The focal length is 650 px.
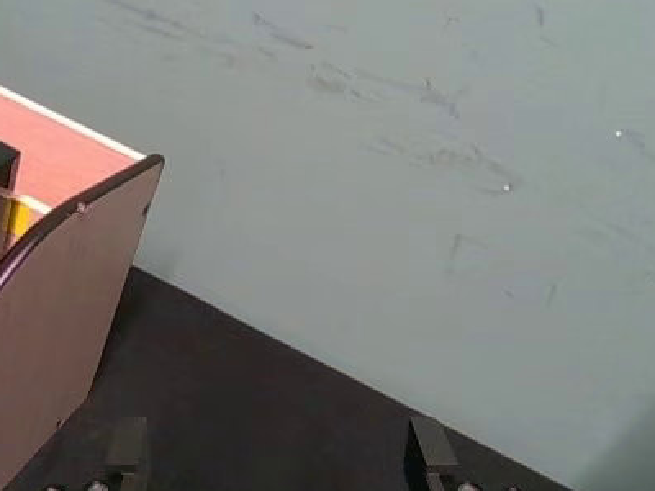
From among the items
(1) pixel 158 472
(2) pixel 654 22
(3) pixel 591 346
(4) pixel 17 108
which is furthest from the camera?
(3) pixel 591 346

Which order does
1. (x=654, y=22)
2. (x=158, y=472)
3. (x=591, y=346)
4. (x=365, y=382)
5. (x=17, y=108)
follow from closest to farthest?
(x=17, y=108) < (x=158, y=472) < (x=654, y=22) < (x=591, y=346) < (x=365, y=382)

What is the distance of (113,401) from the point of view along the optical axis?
1.054 feet

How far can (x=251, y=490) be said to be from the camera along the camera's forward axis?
313 millimetres

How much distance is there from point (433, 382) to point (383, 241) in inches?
4.15

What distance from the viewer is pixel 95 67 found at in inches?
16.10

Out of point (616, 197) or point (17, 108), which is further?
point (616, 197)

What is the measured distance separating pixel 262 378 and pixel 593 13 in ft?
0.89

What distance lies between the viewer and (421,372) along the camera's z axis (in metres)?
0.45

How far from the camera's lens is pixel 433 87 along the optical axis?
376mm

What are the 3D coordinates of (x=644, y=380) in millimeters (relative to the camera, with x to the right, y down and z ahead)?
(192, 82, 419)

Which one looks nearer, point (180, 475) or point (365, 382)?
point (180, 475)

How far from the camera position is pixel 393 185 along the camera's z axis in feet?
1.32

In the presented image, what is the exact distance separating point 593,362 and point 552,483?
0.08 metres

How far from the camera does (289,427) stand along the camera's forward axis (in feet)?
1.19

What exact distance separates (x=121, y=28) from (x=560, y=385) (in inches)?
14.19

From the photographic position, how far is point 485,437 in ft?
1.49

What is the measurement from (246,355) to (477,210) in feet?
0.55

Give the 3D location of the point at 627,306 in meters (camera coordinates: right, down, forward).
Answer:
(0.176, 0.036, 0.403)

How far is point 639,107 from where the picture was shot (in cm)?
36.2

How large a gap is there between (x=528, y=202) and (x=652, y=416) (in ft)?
0.53

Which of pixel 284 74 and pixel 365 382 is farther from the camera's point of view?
pixel 365 382

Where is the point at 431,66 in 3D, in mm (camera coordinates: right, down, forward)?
(58, -102, 372)
